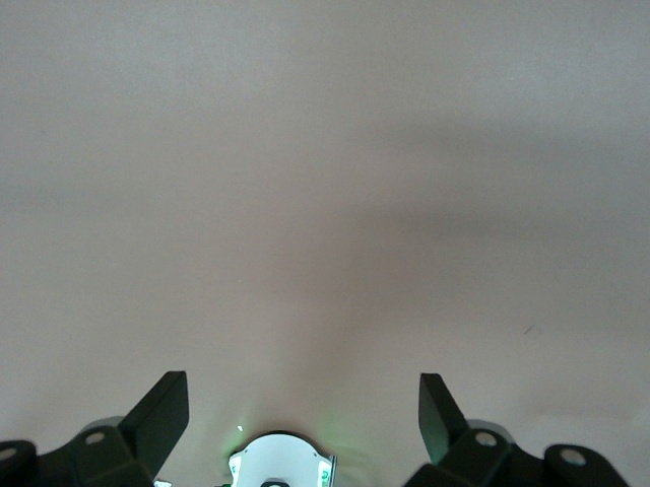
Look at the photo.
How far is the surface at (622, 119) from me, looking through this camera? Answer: 47.8 centimetres.
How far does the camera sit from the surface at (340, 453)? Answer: 71.5 centimetres.
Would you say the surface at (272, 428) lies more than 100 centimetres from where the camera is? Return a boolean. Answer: False
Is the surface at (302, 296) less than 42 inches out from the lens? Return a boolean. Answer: True
